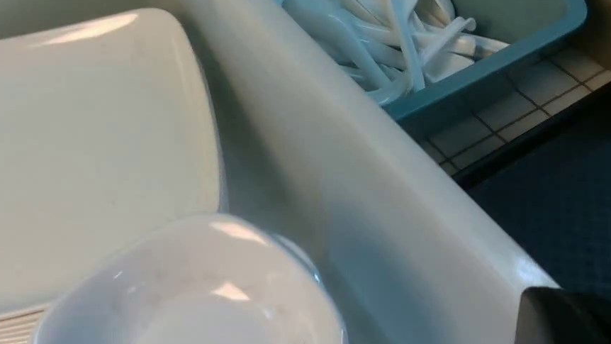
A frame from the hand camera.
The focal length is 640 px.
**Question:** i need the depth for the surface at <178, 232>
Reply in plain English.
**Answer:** Roughly 31 cm.

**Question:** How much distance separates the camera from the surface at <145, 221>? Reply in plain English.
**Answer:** 40 cm from the camera.

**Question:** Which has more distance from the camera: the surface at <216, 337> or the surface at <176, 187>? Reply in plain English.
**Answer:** the surface at <176, 187>

